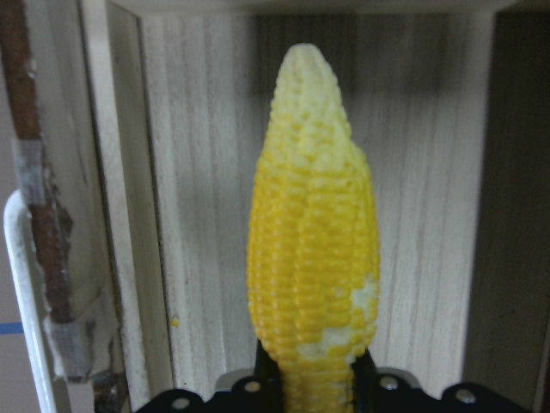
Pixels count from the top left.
- Please compute the straight-line distance between the surface at (403, 46) and the surface at (522, 296). Answer in centimeters.
- Around 15.4cm.
- Find the difference in distance from the camera, the surface at (522, 296) versus the surface at (430, 27). Answer in centimeters.
- Something like 4.1cm.
- Less than 24cm between the lens and the surface at (403, 46)?
- yes
- How much farther than the surface at (100, 298) is the surface at (397, 27) from the camera in centimeters?
- Estimated 3.2cm.
